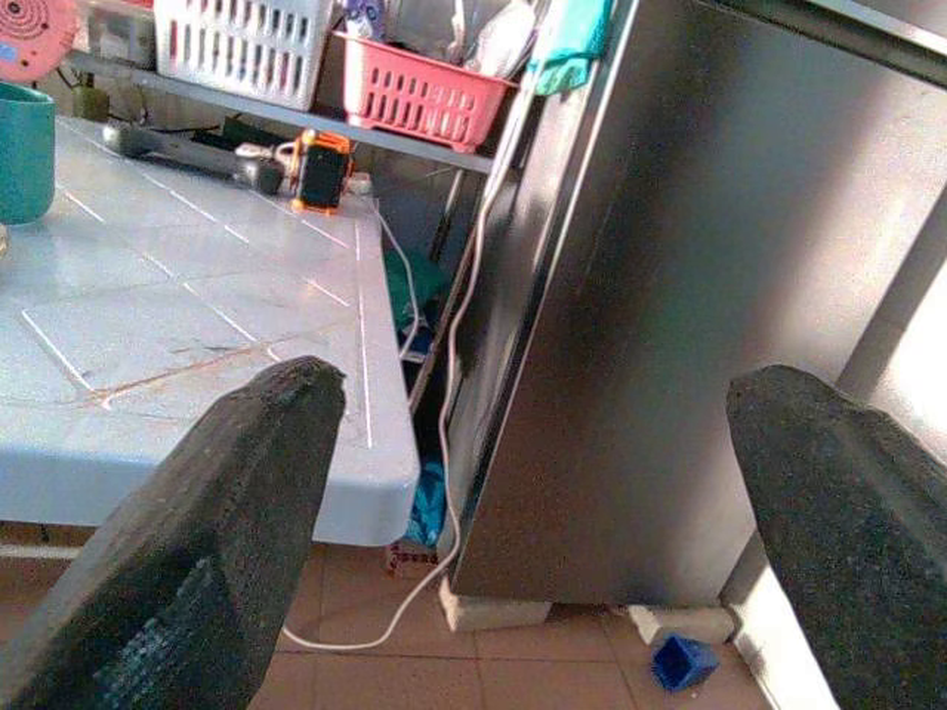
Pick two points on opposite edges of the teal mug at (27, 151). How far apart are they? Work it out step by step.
Physical size ~ 10.5 cm
Opposite edges: (27, 89), (27, 221)
Size in pixels = 221 - 89 = 132 px
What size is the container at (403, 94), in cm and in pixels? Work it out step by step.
Physical size ~ 23.7 cm
Opposite edges: (345, 77), (492, 121)
Size in pixels = sqrt((492 - 345)**2 + (121 - 77)**2) = 153 px
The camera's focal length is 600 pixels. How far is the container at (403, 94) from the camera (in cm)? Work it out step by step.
Distance from the camera = focal length * physical size / size in pixels = 600 * 23.7 / 153 = 92.9 cm
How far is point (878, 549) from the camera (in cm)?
6.7
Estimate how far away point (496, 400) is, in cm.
93.7
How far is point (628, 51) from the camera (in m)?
0.73
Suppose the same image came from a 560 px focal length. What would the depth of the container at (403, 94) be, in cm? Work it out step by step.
Distance from the camera = focal length * physical size / size in pixels = 560 * 23.7 / 153 = 86.7 cm
